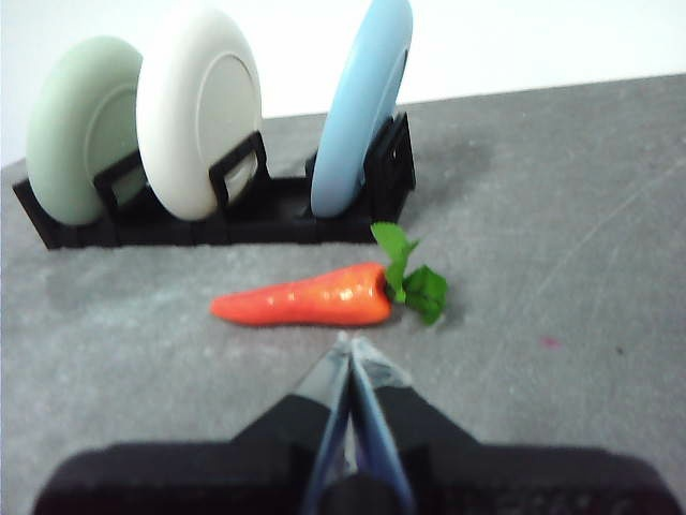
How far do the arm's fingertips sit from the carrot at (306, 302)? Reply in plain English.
Around 7.8 in to the carrot at (306, 302).
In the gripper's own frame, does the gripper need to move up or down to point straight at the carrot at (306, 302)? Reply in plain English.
Shift down.
